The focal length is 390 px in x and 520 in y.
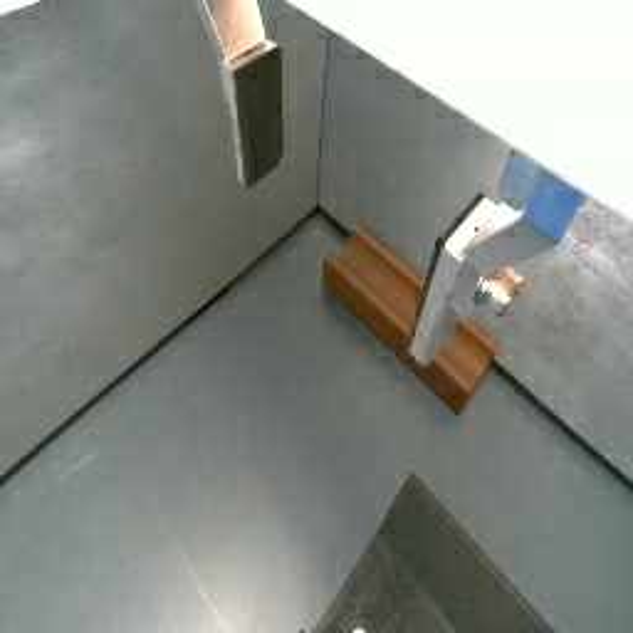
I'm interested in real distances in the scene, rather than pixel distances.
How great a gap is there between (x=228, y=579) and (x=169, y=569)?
0.040 metres

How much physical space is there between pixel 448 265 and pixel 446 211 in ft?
0.836

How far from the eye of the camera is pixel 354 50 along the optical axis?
1.270 ft

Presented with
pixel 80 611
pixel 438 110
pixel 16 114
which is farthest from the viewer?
pixel 438 110

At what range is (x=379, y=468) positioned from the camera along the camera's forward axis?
0.288 metres

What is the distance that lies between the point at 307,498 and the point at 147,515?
0.374 ft

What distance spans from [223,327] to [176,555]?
0.471 ft

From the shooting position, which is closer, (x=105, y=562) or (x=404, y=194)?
(x=105, y=562)

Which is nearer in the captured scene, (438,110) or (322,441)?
(322,441)

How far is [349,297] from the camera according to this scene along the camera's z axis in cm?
34.6

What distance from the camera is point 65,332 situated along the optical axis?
11.56 inches

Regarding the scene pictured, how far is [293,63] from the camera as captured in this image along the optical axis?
0.383 metres

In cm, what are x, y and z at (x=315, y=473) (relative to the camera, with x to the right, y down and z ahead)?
(0.5, 8.6, 28.7)

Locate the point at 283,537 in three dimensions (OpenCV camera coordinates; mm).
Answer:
(-18, 113, 266)

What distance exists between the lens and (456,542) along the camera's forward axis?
233 millimetres

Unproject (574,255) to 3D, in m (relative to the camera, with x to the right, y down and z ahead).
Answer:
(0.204, -0.036, 0.294)

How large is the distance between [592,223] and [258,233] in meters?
0.276

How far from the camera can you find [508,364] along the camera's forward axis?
1.032 ft

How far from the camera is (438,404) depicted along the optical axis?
31.3 cm

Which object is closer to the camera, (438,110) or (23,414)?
(23,414)

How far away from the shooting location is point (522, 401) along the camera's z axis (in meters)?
0.314

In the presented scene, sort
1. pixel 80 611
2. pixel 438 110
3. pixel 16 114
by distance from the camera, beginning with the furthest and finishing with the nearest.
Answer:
1. pixel 438 110
2. pixel 16 114
3. pixel 80 611

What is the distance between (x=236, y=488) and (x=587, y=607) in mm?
239
